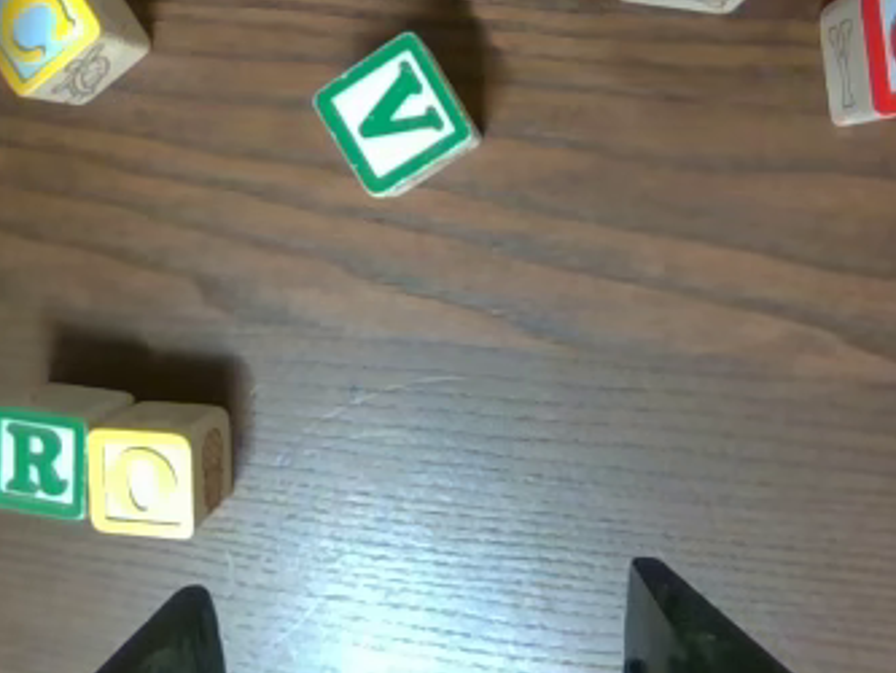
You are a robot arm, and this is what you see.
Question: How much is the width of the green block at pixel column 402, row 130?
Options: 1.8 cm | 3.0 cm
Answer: 3.0 cm

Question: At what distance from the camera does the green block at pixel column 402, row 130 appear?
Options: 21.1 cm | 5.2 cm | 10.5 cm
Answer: 21.1 cm

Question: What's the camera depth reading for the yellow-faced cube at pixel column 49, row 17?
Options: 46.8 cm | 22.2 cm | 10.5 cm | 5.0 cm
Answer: 22.2 cm

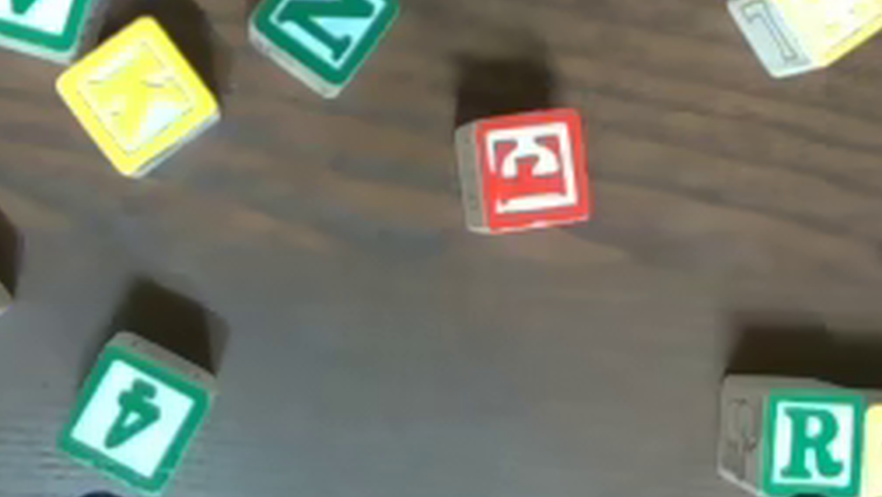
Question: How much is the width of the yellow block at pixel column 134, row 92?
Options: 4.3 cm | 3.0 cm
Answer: 3.0 cm

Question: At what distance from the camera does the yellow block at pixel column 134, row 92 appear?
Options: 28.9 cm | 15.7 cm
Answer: 28.9 cm

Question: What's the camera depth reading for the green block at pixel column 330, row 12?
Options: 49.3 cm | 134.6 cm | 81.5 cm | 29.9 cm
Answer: 29.9 cm

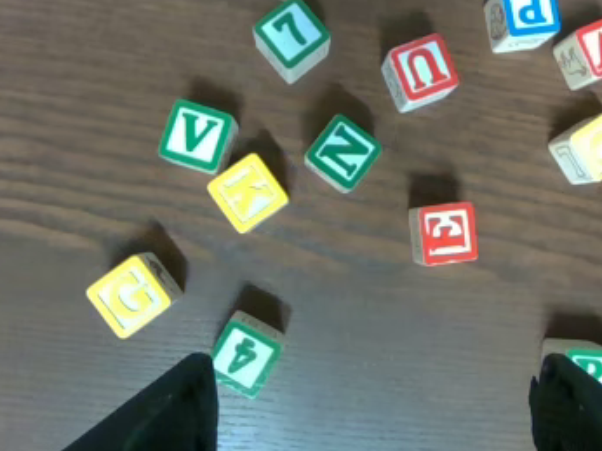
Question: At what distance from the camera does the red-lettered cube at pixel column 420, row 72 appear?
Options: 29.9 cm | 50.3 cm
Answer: 29.9 cm

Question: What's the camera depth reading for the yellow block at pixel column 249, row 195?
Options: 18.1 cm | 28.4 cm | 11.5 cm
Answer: 28.4 cm

